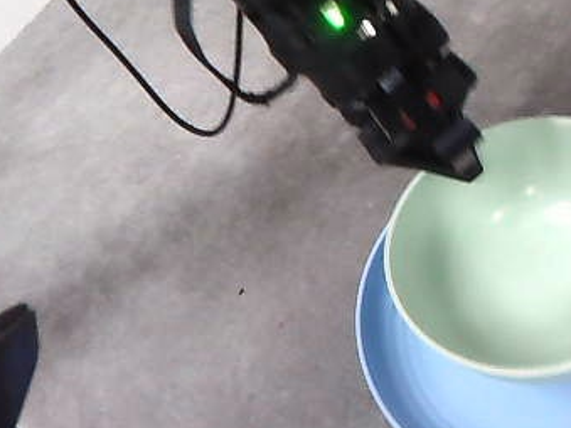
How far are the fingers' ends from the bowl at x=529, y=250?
around 0.300 m

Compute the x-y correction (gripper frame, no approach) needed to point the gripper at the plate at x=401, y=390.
right: 0.046 m; down: 0.196 m

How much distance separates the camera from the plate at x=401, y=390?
around 0.404 m

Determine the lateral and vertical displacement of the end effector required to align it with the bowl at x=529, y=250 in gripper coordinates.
right: 0.113 m; down: 0.125 m

